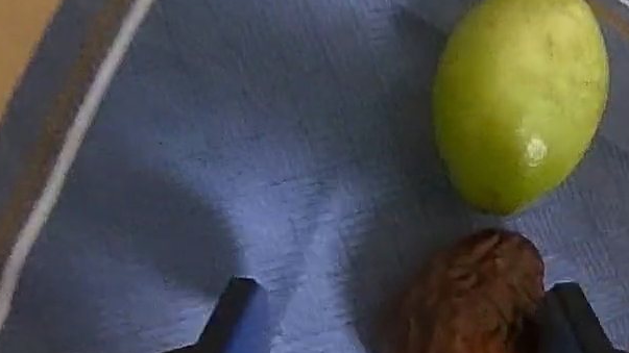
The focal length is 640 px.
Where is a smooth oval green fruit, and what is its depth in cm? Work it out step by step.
Location: (523, 66)
Opposite edges: (433, 98), (606, 98)
Span in pixels = 606 - 433 = 173 px
Actual span ≈ 3.6 cm
Depth = focal length * actual span / span in pixels = 640 * 3.6 / 173 = 13.3 cm
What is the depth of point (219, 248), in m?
0.133
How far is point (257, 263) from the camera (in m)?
0.134
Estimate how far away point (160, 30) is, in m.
0.140
